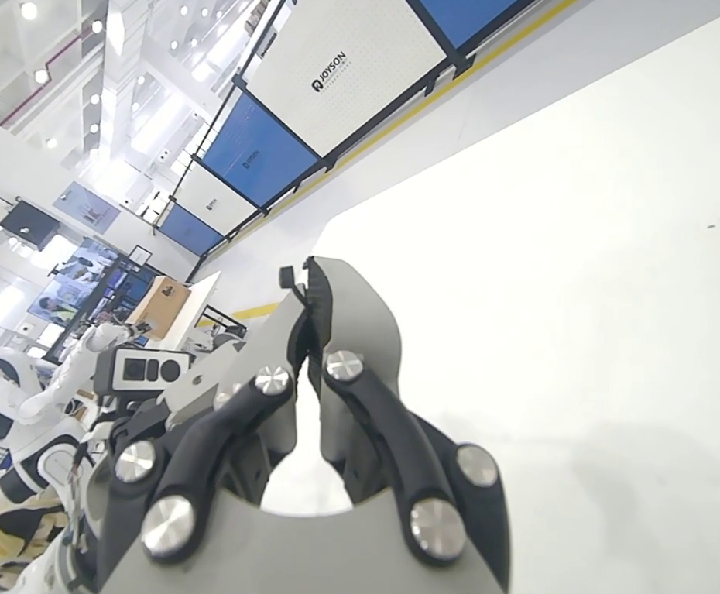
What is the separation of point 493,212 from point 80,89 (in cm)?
666.5

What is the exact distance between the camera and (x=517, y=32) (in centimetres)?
193.5

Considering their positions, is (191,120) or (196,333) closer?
(196,333)

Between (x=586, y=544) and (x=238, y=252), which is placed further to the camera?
(x=238, y=252)

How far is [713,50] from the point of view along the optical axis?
1.000ft

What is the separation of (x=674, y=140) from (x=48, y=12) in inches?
271.62

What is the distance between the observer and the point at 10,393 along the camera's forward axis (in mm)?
1072

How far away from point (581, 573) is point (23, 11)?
696.0cm

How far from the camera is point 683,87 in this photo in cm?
30.7

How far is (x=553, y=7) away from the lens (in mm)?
1814

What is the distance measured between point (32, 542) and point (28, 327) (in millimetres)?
3486

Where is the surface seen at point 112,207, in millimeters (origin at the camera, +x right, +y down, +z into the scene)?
(-3632, -1346, 4656)

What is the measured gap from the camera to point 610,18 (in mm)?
1475

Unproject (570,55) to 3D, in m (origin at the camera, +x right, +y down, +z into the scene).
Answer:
(0.863, -1.006, 1.534)

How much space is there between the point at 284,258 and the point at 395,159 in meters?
1.161

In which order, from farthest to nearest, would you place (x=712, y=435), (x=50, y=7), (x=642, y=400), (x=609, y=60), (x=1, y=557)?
1. (x=50, y=7)
2. (x=1, y=557)
3. (x=609, y=60)
4. (x=642, y=400)
5. (x=712, y=435)

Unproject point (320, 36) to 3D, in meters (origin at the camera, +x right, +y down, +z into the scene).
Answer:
(-0.258, -1.749, 2.257)

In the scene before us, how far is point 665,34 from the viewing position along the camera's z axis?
124.8cm

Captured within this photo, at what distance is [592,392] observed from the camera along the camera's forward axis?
24.0cm

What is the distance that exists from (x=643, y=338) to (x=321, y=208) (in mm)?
2698

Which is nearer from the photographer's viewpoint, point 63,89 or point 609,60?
point 609,60

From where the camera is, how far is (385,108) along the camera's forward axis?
2.610m

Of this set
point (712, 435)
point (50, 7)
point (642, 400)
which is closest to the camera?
point (712, 435)
